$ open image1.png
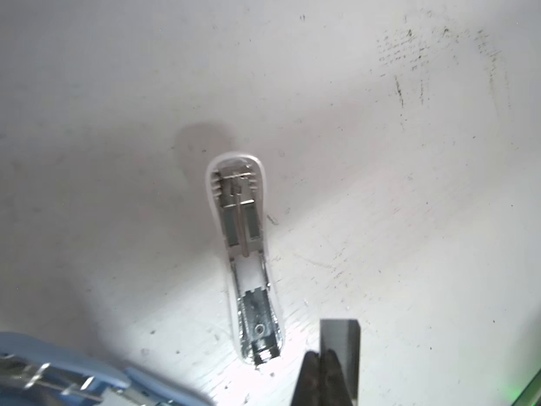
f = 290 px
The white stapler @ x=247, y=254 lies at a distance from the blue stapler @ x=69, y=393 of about 0.09 metres.
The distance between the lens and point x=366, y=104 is 0.19 metres.
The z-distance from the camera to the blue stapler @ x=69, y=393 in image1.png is 0.14 metres.
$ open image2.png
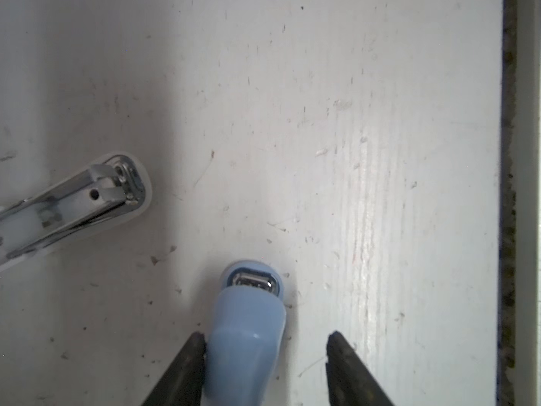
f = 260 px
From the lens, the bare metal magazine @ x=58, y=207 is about 0.10 metres away.
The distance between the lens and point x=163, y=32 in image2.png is 0.11 metres.
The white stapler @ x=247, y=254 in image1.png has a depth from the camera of 0.16 metres.
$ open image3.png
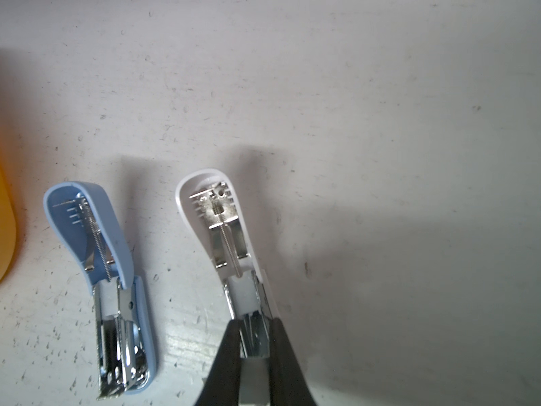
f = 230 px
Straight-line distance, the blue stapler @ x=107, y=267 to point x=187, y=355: 0.06 metres.
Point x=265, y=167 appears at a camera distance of 0.14 metres.
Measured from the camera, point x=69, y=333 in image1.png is 0.16 metres away.
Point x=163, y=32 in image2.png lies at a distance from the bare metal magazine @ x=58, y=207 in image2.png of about 0.08 metres.
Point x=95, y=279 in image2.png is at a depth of 0.12 metres.
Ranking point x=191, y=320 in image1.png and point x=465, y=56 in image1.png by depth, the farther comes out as point x=465, y=56 in image1.png.
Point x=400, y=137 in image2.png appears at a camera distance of 0.12 metres.
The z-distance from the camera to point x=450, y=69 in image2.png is 0.12 metres.
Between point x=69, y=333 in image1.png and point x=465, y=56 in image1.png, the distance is 0.31 metres.
